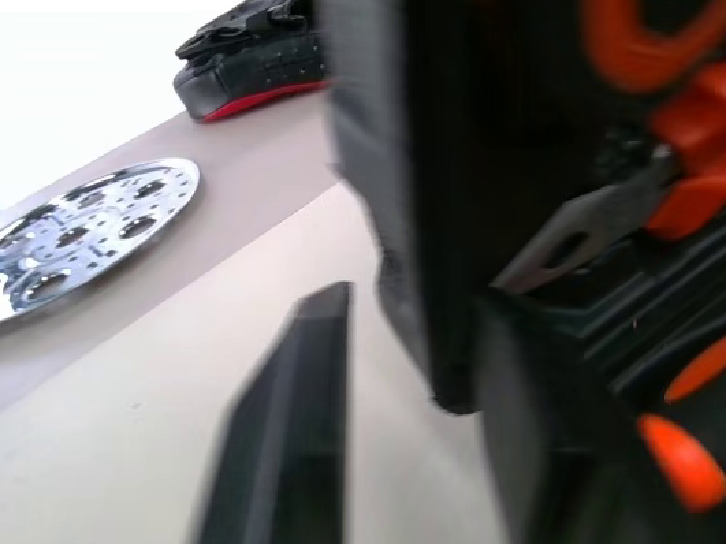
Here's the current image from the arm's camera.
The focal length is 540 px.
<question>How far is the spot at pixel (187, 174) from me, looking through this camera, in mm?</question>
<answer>370mm.</answer>
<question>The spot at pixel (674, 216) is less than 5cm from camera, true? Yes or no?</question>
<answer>No.</answer>
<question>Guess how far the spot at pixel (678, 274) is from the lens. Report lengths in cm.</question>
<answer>Estimated at 10.6cm.</answer>
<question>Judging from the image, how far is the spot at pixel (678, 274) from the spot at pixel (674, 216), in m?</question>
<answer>Somewhere around 0.011m.</answer>
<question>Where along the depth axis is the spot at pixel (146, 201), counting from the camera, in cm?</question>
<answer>Depth: 35.3cm.</answer>
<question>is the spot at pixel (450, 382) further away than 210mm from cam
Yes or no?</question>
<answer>No.</answer>
